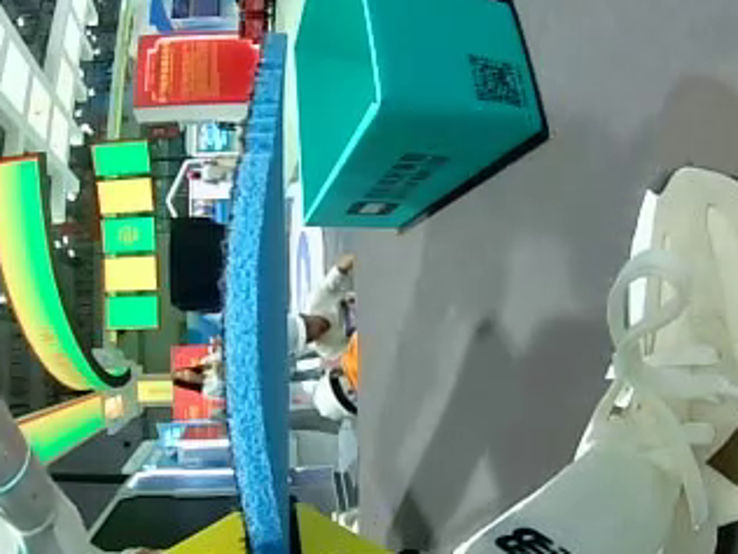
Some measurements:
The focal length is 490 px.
Give me the depth of the spot at <545, 513>. In m, please. Answer in JSON.

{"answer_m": 0.14}

Give me the depth of the spot at <615, 503>. In m, please. Answer in JSON.

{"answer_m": 0.14}

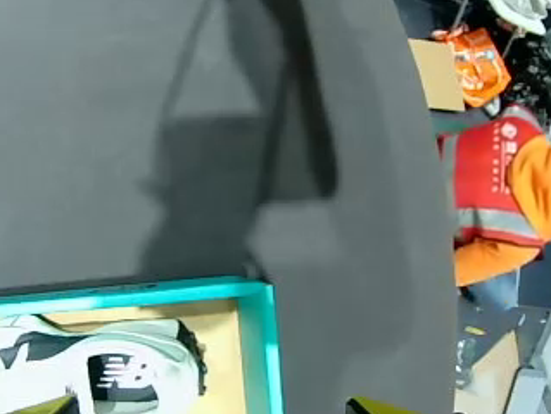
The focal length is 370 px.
Give me the depth of the spot at <156, 211>. In m, please. Answer in JSON.

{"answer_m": 0.36}

Give me the depth of the spot at <104, 43>. In m, please. Answer in JSON.

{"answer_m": 0.38}

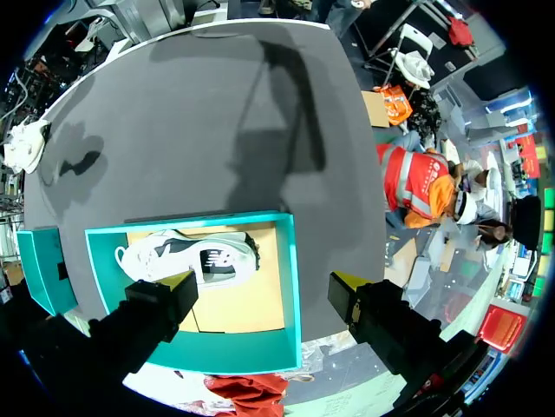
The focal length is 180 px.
Give me the depth of the spot at <253, 158>. In m, please. Answer in JSON.

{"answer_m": 0.37}

Give me the depth of the spot at <294, 268>. In m, please. Answer in JSON.

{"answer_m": 0.24}

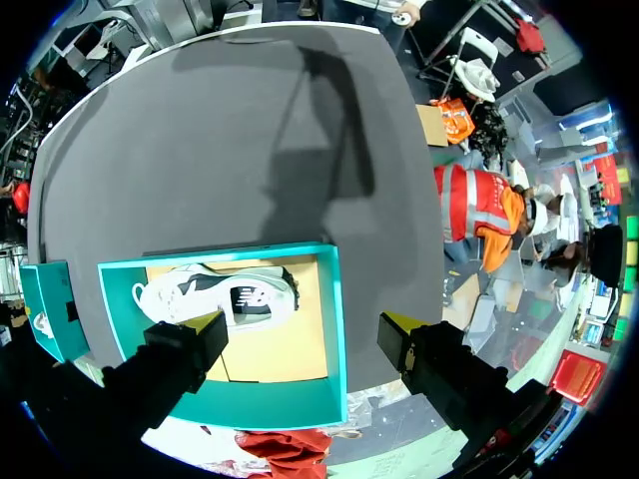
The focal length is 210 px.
Give me the depth of the spot at <297, 324>. In m, please. Answer in JSON.

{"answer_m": 0.37}

Give me the depth of the spot at <337, 408>. In m, please. Answer in JSON.

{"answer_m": 0.27}

